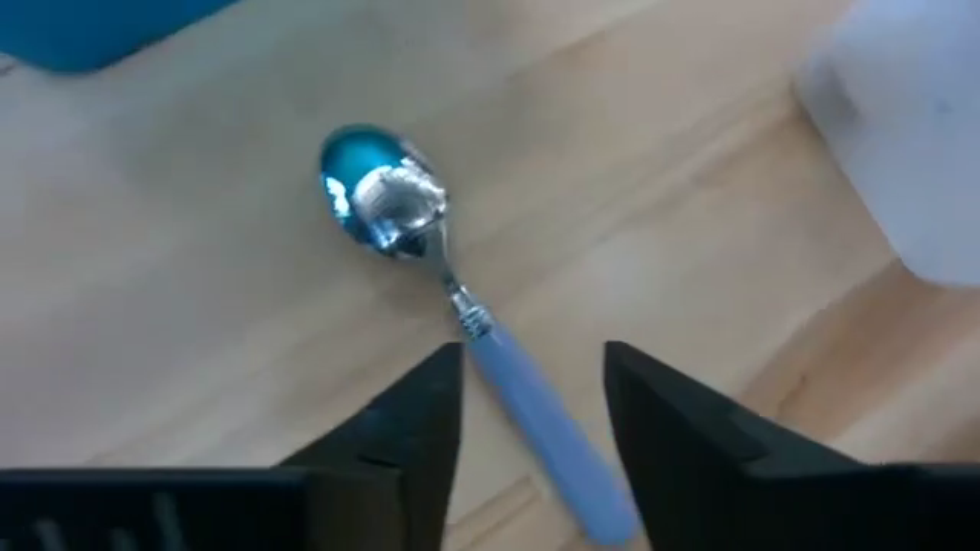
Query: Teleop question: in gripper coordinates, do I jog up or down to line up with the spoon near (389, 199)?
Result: Up.
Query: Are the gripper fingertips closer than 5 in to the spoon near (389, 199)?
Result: Yes.
